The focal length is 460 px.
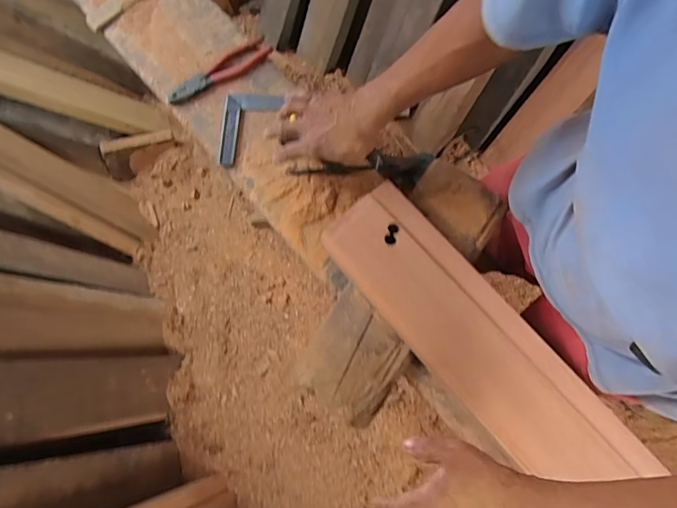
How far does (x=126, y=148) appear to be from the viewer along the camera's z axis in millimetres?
1146

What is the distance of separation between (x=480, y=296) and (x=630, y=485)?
0.260 m

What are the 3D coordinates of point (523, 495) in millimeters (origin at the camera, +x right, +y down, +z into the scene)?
(171, 224, 438)

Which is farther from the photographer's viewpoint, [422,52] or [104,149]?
[104,149]

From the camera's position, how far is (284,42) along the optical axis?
140.6cm

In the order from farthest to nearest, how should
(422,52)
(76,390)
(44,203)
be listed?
1. (44,203)
2. (76,390)
3. (422,52)

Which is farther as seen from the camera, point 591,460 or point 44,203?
point 44,203

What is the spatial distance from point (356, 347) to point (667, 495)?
14.02 inches

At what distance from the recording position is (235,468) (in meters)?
0.898

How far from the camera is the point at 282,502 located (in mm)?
854

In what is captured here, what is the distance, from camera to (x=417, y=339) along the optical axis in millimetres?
600

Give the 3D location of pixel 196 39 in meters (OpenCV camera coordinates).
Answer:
(-0.241, -0.365, 0.771)

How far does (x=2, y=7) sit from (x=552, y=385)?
1.222 m

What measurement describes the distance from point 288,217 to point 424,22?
0.726 m

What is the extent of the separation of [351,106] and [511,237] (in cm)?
35.7

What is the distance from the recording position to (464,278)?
623 millimetres

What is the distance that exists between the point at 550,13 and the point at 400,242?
0.320 metres

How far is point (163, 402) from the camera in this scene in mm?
888

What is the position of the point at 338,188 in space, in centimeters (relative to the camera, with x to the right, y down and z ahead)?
(0.0, -10.2, 71.2)

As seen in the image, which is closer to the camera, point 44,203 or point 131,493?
point 131,493

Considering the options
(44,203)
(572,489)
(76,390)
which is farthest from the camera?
(44,203)

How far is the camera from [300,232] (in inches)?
27.78

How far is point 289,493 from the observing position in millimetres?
857
